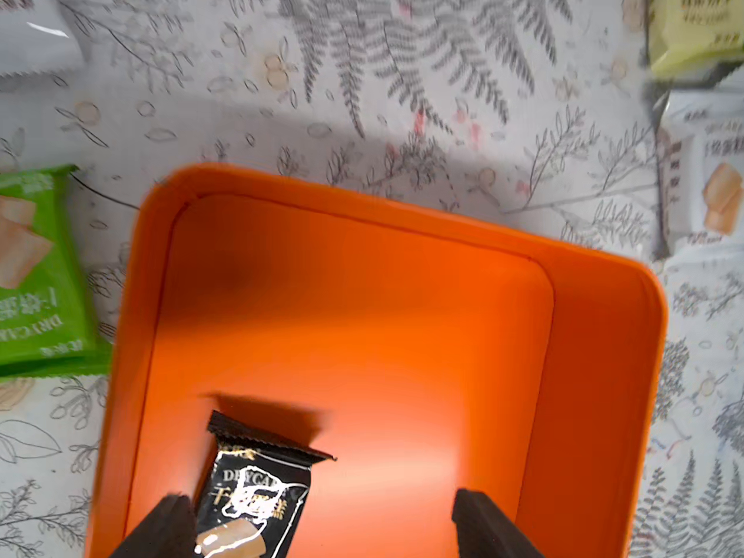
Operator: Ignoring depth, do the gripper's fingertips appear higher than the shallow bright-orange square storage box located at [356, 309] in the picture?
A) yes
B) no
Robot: B
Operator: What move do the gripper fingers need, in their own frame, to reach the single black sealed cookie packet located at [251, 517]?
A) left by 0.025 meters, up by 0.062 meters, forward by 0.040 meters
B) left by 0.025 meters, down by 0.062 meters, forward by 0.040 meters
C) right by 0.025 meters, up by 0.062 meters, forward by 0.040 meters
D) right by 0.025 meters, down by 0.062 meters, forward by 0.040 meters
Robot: B
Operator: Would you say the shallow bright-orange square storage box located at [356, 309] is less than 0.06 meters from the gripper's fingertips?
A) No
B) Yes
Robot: A
